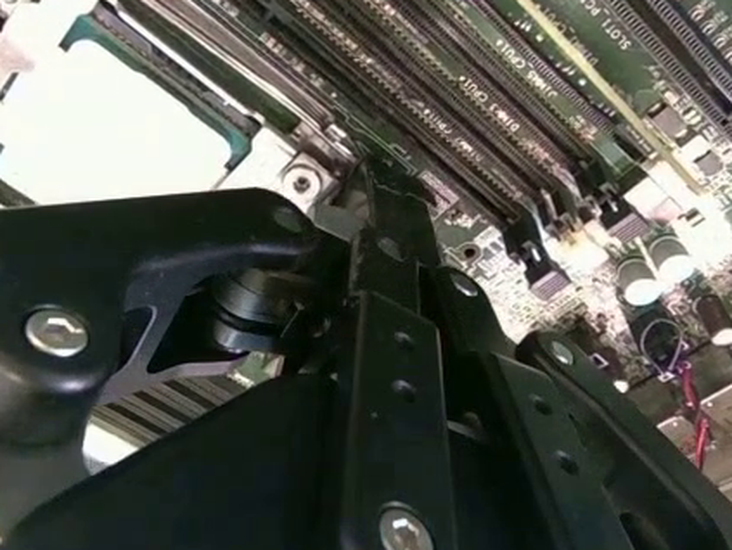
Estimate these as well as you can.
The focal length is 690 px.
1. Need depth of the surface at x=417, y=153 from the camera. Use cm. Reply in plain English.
The camera sees the surface at x=417, y=153 at a depth of 15.0 cm.
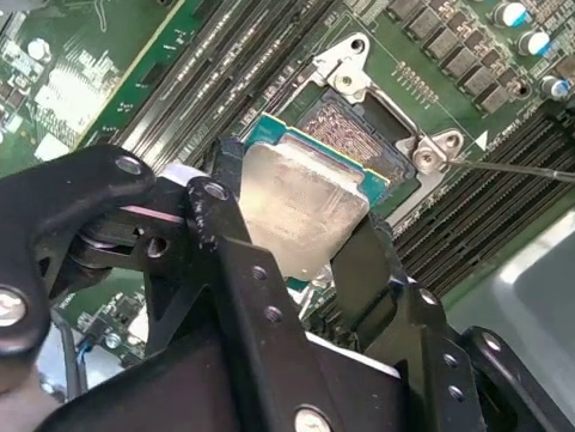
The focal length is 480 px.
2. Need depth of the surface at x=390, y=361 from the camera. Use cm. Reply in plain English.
The camera sees the surface at x=390, y=361 at a depth of 10.2 cm.
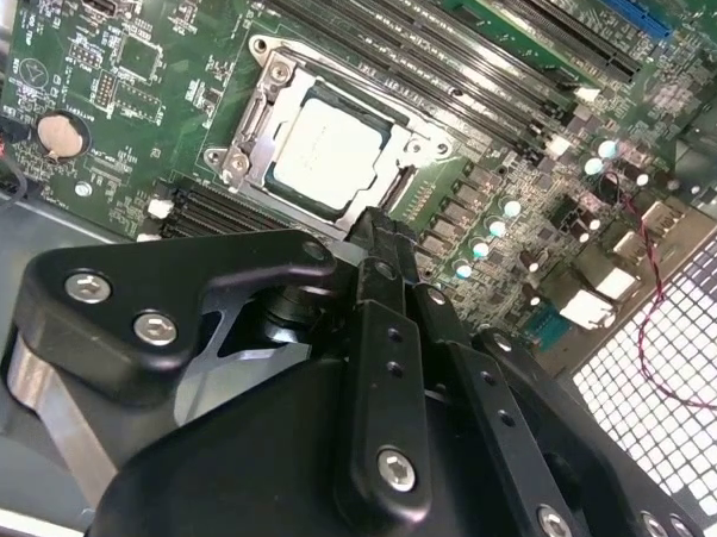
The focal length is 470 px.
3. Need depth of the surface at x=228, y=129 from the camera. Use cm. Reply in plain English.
The camera sees the surface at x=228, y=129 at a depth of 21.8 cm.
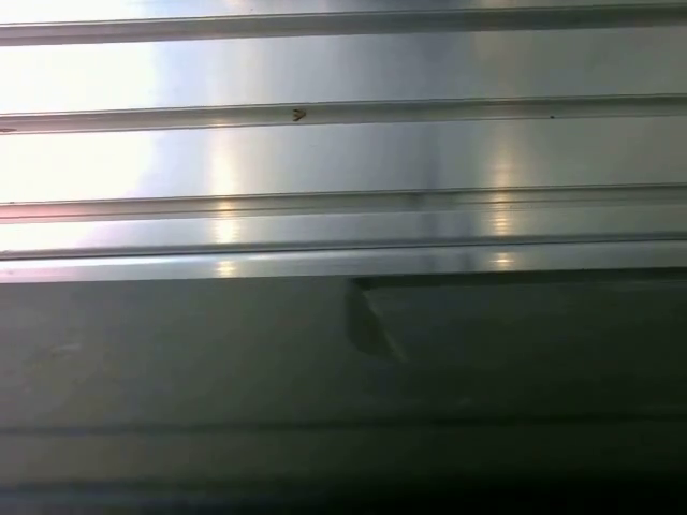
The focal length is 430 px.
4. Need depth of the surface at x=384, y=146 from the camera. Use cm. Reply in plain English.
The camera sees the surface at x=384, y=146 at a depth of 19.8 cm.
